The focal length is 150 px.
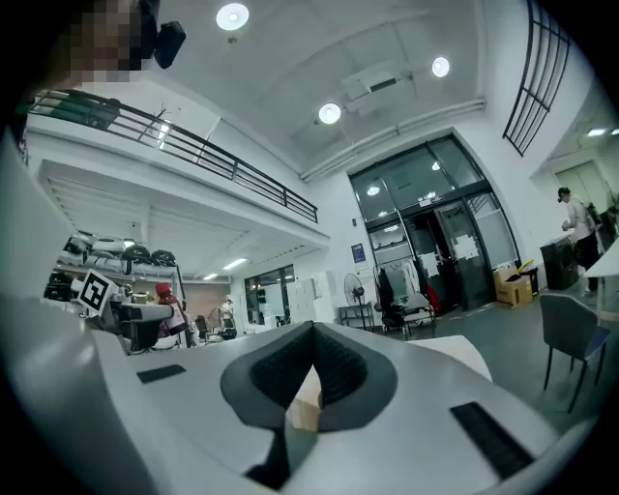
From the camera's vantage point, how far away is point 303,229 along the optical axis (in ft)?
10.678

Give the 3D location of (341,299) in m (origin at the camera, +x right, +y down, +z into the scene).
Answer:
(0.798, 1.319, 3.727)

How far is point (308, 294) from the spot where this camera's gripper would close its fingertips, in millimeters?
3890

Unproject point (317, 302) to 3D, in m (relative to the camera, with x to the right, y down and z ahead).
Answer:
(0.149, 1.326, 3.563)

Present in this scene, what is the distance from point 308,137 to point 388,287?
16.794ft

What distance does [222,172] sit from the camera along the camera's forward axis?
2.217m

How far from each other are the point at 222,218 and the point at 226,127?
2628 mm

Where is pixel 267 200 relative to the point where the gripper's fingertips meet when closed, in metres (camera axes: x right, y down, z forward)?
(-0.764, -0.906, 2.307)

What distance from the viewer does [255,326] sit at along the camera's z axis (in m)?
5.419

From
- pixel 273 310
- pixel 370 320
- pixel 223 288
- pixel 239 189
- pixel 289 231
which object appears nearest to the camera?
pixel 239 189

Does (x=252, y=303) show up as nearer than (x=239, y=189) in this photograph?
No

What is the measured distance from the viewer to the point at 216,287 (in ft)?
19.499

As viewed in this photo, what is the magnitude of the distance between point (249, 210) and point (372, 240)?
3166 mm

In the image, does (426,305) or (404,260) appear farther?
(404,260)

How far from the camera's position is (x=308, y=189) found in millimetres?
4841

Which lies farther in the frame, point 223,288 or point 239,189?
point 223,288

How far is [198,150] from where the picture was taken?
1925 mm

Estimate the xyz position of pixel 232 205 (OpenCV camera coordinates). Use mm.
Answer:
(-1160, -648, 1945)

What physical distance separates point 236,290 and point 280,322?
2.815m

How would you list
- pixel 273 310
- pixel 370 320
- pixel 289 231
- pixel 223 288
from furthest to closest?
pixel 223 288 → pixel 273 310 → pixel 370 320 → pixel 289 231

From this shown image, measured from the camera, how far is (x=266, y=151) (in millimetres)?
3583

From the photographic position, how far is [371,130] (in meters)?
3.768

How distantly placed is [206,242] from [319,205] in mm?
3426

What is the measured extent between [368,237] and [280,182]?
2.824 meters

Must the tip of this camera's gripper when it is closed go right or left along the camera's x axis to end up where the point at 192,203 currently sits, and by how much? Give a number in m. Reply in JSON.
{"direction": "left", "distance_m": 1.514}

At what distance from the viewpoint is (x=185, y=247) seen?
10.301ft

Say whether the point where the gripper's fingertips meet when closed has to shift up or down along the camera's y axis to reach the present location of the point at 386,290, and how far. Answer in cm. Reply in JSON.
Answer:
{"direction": "down", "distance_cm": 89.4}
